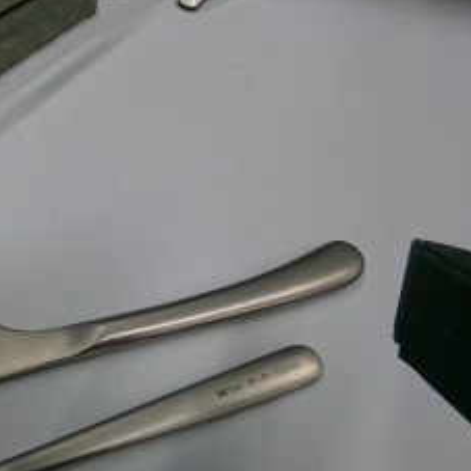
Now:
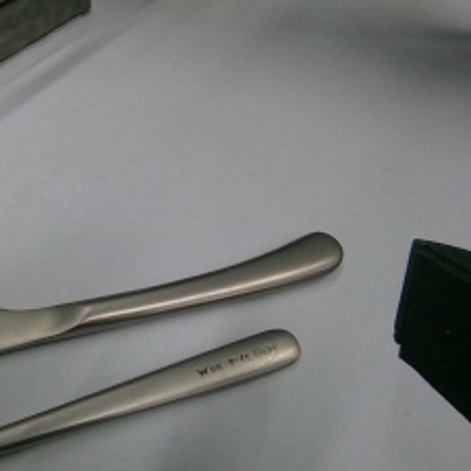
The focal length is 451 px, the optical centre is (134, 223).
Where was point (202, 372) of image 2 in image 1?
[221, 393]
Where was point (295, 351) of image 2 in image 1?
[317, 368]
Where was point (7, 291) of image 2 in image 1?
[19, 310]
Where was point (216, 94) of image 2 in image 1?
[228, 96]
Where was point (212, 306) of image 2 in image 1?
[230, 321]
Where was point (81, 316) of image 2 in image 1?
[96, 336]
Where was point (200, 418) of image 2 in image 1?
[220, 441]
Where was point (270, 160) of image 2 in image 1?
[286, 165]
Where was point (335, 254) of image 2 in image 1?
[356, 263]
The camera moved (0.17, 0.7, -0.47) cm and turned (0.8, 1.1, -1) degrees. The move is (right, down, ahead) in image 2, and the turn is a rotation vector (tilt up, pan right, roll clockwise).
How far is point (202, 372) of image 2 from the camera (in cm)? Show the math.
In image 1: (221, 393)
Lens distortion: small
Corrected for the turn = (221, 393) rotated by (-0.8, -1.1, 1) degrees = (209, 401)
Parallax in y = 401 − 372 = 29 px
Pixels from centre = 401 − 223 = 178 px
Depth = (focal length × move down − pixels from centre × move ahead) / parallax = (451 × 0.7 − 178 × (-0.47)) / 29 = (315.7 − (-83.66)) / 29 = 399.36 / 29 = 13.8 cm
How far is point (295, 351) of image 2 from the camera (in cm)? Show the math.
In image 1: (317, 368)
Lens distortion: small
Corrected for the turn = (317, 368) rotated by (-0.8, -1.1, 1) degrees = (305, 377)
Parallax in y = 377 − 351 = 26 px
Pixels from centre = 377 − 223 = 154 px
Depth = (focal length × move down − pixels from centre × move ahead) / parallax = (451 × 0.7 − 154 × (-0.47)) / 26 = (315.7 − (-72.38)) / 26 = 388.08 / 26 = 14.9 cm
